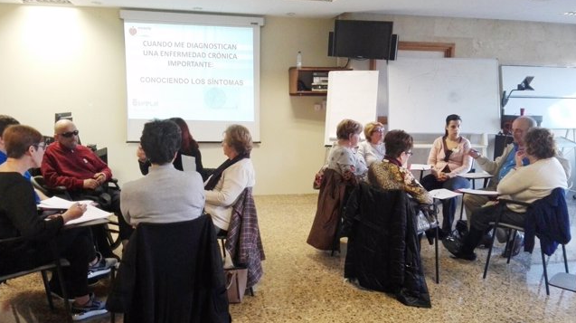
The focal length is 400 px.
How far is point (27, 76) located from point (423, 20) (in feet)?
17.0

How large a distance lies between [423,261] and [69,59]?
4.77 m

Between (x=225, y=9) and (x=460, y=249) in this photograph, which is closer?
(x=460, y=249)

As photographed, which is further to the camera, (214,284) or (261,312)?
(261,312)

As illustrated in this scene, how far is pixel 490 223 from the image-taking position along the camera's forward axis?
307 centimetres

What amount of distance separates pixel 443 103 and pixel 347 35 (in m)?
1.62

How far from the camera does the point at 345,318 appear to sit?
8.25ft

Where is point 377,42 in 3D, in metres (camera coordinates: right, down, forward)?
(1.14, -1.51, 5.07)

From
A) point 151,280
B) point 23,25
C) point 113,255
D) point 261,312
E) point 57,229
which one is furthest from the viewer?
point 23,25

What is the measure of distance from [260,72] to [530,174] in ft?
12.1

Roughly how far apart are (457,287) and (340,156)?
4.31 ft

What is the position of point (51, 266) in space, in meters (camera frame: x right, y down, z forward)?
(-1.25, 0.55, 2.16)

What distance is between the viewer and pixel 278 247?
372 cm

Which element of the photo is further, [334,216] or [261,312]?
[334,216]

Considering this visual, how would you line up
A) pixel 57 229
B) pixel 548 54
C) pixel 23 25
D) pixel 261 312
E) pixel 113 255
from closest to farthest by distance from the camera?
pixel 57 229 < pixel 261 312 < pixel 113 255 < pixel 23 25 < pixel 548 54

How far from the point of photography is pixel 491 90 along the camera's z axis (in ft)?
18.2

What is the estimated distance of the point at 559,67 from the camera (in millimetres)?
5911

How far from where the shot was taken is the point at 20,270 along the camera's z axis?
209 centimetres

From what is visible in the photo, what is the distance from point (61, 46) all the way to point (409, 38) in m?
4.51

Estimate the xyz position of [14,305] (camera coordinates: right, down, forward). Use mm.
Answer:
(-1764, 929, 2645)

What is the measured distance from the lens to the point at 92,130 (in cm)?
529

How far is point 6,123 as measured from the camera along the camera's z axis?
280cm

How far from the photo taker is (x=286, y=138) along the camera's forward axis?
5.77m
